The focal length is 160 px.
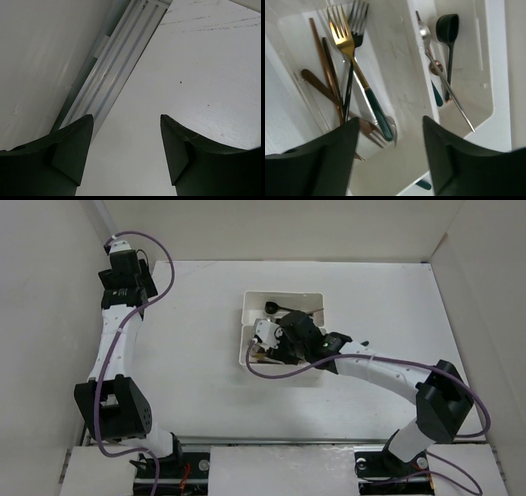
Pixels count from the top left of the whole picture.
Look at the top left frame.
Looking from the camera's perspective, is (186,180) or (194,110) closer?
(186,180)

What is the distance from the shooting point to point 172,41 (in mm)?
388

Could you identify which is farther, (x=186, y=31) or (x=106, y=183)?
(x=186, y=31)

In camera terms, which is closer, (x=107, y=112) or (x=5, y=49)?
(x=5, y=49)

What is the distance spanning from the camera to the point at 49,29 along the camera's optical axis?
27.9 centimetres

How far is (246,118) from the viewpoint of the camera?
348mm

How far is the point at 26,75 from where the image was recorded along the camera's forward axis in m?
0.278

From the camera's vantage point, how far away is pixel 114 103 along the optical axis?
15.10 inches

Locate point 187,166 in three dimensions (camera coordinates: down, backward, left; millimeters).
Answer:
(31, -76, -27)

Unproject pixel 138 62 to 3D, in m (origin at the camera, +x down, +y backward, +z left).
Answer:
(-0.093, -0.390, -0.017)

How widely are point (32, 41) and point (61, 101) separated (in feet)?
0.701

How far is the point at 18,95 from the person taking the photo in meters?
0.283

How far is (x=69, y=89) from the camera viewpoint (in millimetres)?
449

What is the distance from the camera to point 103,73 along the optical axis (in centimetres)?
41.6

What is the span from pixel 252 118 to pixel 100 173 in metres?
0.361

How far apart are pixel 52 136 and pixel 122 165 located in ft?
0.989

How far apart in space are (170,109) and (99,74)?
0.202 m

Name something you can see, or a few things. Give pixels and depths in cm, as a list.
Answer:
- pale metal rail [118, 61]: 41.4 cm
